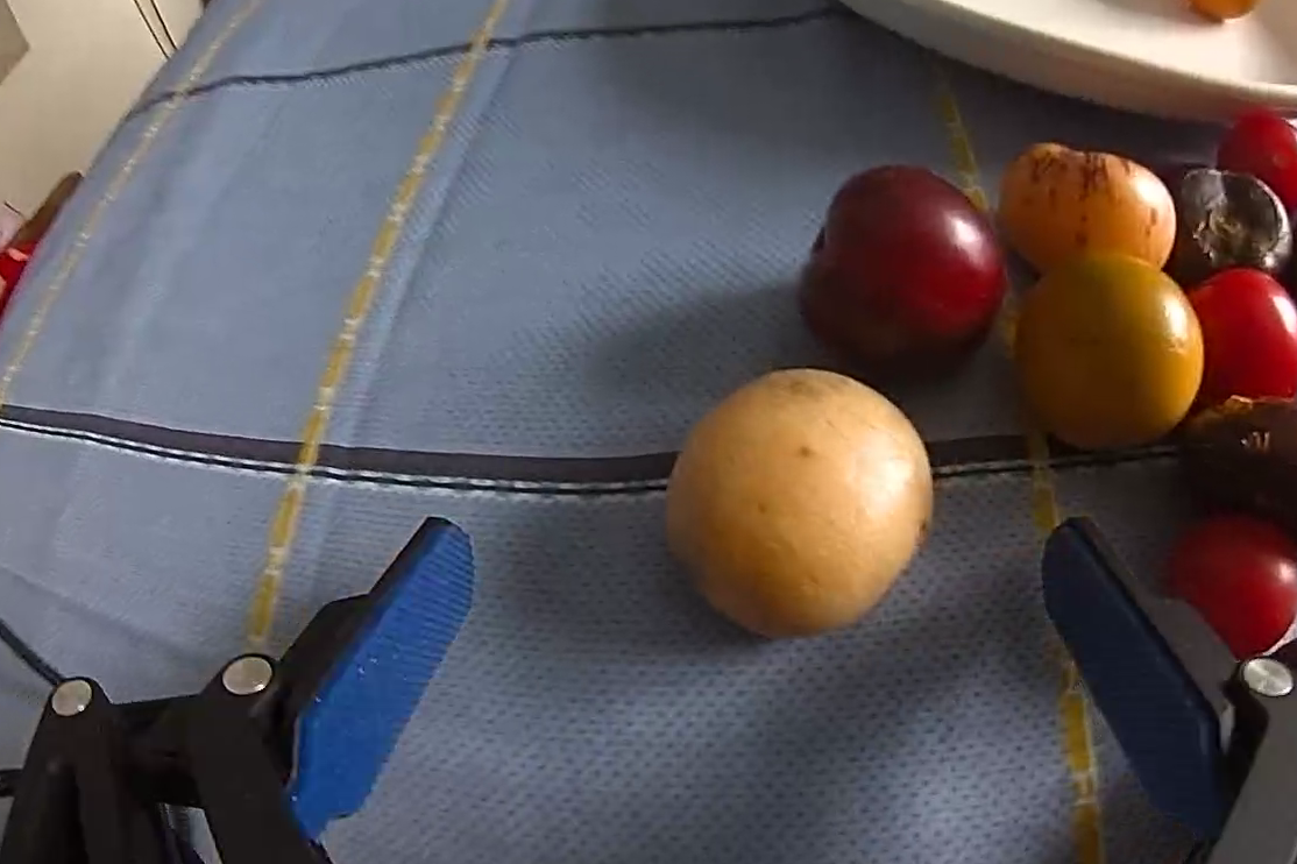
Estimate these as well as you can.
In the camera view, which way is the dark brown fruit near 1278,464 from the pale tan round fruit near 800,489: left or right?
Answer:
Right
With an aperture of 0.7 inches, is the gripper too narrow for the pale tan round fruit near 800,489?
Answer:
Yes
